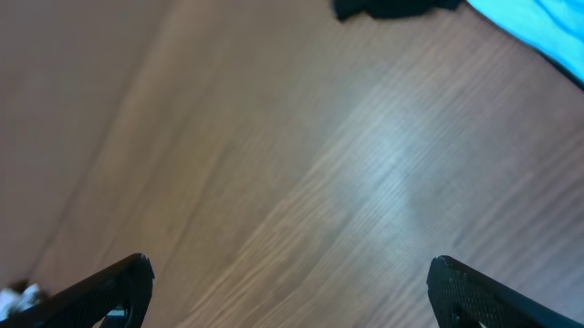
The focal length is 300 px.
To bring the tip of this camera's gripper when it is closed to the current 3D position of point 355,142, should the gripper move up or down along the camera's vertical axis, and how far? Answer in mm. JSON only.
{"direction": "up", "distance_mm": 58}

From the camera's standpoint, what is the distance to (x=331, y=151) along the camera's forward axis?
0.35 meters

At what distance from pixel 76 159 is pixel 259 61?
0.44 meters

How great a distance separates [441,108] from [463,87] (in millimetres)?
27

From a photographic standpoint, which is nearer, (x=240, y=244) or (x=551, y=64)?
(x=551, y=64)

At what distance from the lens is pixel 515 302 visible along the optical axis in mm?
62

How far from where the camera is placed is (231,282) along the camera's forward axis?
0.42m

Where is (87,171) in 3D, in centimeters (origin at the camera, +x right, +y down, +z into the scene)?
(-41.8, 1.9, 60.7)

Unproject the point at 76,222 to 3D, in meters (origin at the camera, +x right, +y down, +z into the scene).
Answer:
(-0.454, 0.128, 0.624)

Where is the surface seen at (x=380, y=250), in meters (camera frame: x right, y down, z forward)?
(0.100, 0.096, 0.323)

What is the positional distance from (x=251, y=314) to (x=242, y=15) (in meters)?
0.42

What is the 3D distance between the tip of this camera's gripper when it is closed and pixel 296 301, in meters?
0.31

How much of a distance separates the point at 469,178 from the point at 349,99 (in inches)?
5.87

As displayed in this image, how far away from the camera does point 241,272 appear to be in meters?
0.41

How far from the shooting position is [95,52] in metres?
0.47

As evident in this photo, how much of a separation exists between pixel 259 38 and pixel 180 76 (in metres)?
0.16

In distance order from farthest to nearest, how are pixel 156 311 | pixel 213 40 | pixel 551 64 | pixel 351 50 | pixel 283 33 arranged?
pixel 156 311 → pixel 213 40 → pixel 283 33 → pixel 351 50 → pixel 551 64

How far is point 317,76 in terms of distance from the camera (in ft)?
1.19

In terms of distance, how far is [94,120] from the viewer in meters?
0.55

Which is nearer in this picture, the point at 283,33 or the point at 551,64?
the point at 551,64

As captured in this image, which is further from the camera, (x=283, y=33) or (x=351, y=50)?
(x=283, y=33)

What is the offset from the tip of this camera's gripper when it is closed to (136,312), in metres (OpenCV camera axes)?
(-0.045, 0.009, -0.008)

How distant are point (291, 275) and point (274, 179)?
124 millimetres

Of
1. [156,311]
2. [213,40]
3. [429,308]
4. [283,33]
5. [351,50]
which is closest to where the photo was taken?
[429,308]

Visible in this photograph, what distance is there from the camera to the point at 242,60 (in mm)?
420

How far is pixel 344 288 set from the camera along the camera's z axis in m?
0.34

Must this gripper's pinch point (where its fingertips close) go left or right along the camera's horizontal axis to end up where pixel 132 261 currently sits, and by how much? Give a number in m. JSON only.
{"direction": "left", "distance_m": 0.045}
